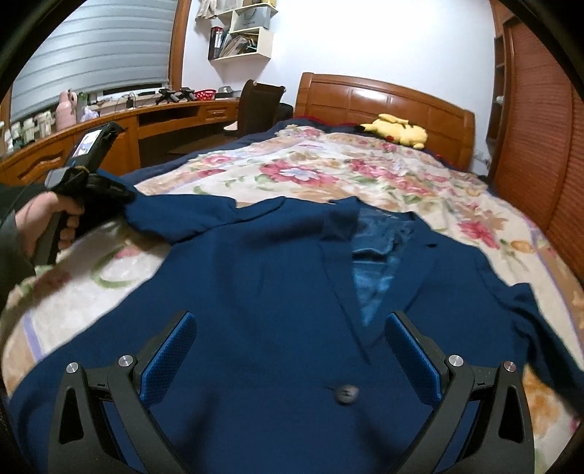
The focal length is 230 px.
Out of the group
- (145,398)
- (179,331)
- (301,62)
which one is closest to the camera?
(145,398)

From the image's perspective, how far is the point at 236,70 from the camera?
1.697 m

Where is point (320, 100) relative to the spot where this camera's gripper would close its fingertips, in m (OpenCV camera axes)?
(0.240, -1.207, 1.389)

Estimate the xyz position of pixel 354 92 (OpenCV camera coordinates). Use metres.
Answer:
(0.497, -1.192, 1.385)

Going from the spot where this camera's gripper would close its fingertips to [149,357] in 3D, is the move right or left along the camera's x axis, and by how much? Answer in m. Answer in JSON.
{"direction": "left", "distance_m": 0.051}

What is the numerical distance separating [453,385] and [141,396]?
3.78 inches

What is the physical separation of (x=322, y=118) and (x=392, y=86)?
0.634 meters

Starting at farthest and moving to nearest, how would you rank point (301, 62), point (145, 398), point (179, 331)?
point (301, 62) > point (179, 331) > point (145, 398)

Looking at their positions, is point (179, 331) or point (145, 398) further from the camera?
point (179, 331)

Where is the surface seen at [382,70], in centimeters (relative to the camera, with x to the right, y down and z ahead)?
(72.4, -139.1, 125.3)

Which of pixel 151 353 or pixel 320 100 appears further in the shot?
pixel 320 100

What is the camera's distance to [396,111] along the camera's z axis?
132.9cm

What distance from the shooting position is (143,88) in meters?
1.016

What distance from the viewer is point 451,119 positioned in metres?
1.186

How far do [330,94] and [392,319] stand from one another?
187.1 cm

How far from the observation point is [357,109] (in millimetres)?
1439

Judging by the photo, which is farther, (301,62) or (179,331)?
(301,62)

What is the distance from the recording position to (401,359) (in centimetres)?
8.0

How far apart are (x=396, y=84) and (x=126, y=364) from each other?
1973 mm

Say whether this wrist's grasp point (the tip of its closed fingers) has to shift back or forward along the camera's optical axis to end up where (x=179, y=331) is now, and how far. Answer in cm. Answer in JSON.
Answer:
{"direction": "back", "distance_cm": 4.6}

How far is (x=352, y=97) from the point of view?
4.641 feet

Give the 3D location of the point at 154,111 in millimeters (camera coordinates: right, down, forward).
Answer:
(-730, -731, 885)

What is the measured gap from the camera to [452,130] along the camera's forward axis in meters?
1.218

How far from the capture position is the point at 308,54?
1.412 m

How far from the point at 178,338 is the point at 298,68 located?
2146 mm

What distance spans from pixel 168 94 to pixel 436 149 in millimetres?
1943

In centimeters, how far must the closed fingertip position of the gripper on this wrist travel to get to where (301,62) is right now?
212.4
